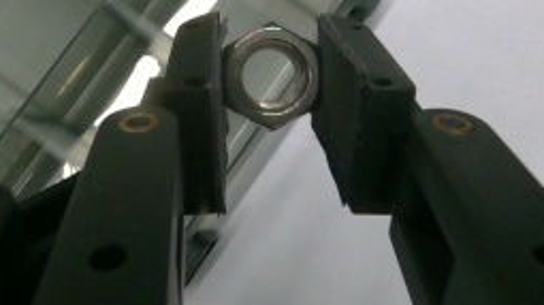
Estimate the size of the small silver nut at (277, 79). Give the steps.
Physical size ≈ 2.1 cm
Edge pixels: (225, 53), (315, 98)
Size in the image = sqrt((315 - 225)^2 + (98 - 53)^2) = 101 px
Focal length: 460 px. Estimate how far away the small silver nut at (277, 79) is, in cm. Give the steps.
Depth = focal length * physical size / size in the image = 460 * 2.1 / 101 = 9.6 cm
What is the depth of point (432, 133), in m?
0.076
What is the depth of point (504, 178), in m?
0.066
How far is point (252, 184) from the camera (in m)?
0.182
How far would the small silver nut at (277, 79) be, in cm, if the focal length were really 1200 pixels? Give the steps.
Depth = focal length * physical size / size in the image = 1200 * 2.1 / 101 = 25.0 cm
